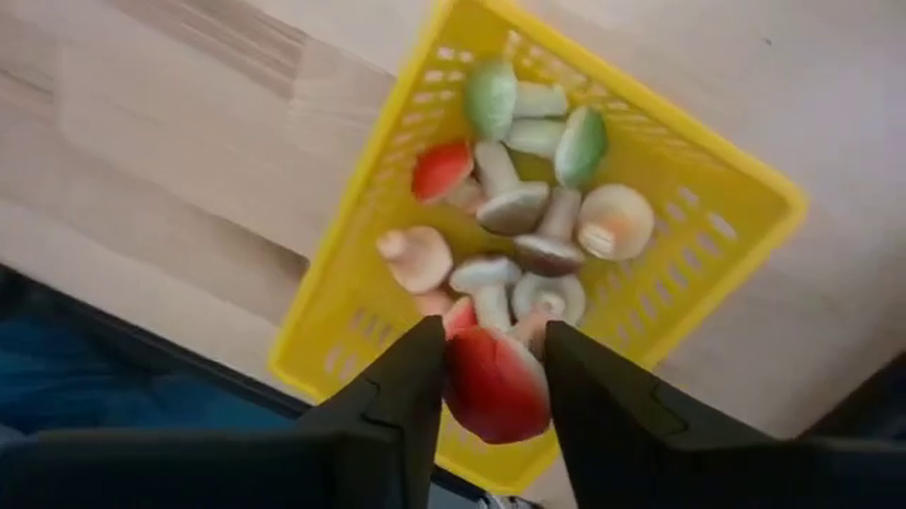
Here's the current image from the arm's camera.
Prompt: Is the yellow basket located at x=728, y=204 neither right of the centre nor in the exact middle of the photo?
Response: No.

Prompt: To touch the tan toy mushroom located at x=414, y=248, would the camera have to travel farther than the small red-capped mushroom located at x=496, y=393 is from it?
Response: Yes.

